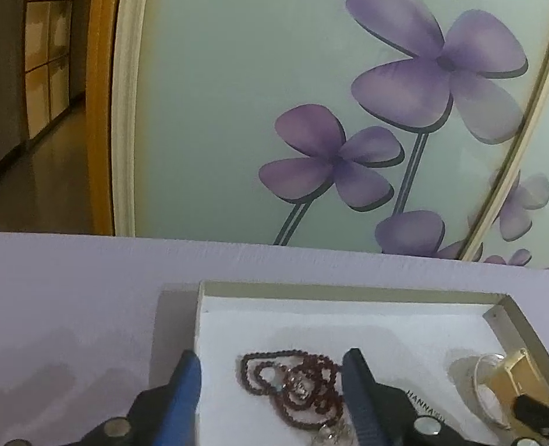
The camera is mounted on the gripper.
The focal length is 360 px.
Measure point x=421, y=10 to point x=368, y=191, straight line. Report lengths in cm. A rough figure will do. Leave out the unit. 37
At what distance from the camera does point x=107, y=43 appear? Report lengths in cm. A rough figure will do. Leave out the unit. 45
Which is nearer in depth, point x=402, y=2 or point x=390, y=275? point x=390, y=275
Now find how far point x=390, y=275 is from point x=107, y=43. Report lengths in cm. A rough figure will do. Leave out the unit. 50
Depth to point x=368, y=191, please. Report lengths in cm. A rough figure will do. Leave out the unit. 70
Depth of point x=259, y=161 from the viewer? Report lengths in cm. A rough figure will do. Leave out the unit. 63
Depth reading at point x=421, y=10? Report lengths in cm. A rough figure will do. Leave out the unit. 50
